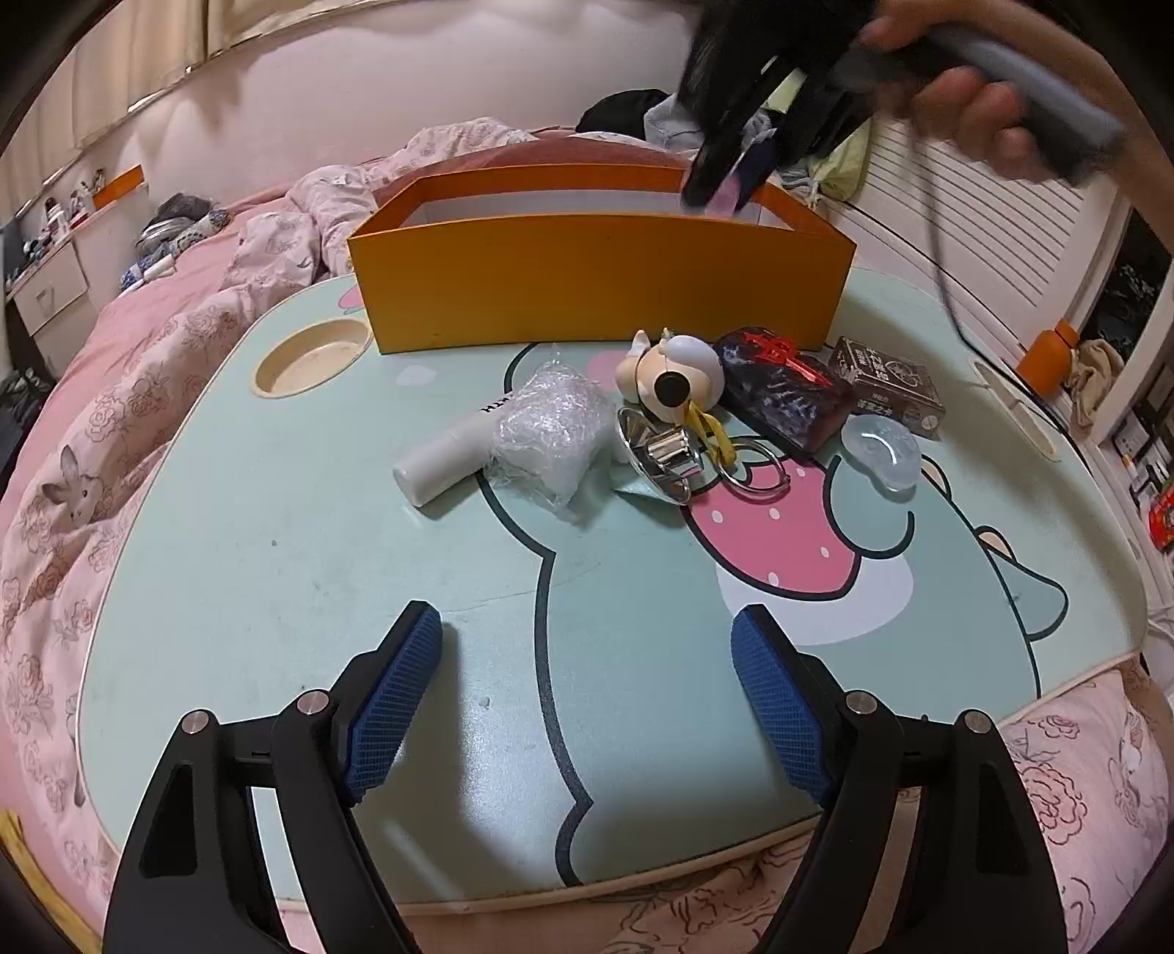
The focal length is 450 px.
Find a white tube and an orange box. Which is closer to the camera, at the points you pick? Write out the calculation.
White tube: at (454, 455), depth ≈ 14.0 cm
Orange box: at (507, 253), depth ≈ 17.0 cm
Compare the depths: 14.0 < 17.0
Answer: white tube
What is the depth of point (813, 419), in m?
0.150
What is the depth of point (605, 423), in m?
0.135
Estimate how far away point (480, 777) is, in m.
0.094
